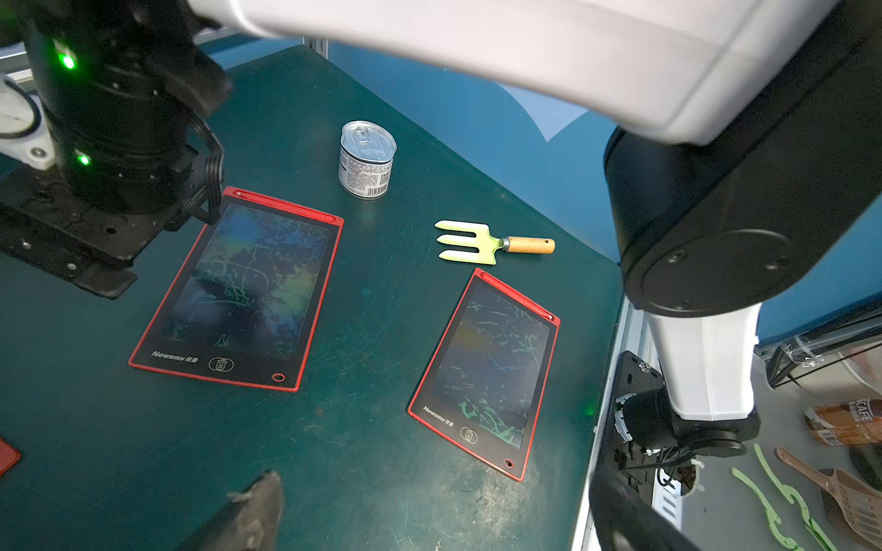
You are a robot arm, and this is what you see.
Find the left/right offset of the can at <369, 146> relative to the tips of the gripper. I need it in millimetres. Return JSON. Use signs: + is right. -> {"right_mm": -86}
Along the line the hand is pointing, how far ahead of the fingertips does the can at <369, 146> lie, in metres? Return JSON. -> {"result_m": 0.38}
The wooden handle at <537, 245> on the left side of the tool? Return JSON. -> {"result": false}
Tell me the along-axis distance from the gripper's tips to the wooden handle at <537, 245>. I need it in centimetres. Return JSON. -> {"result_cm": 40}
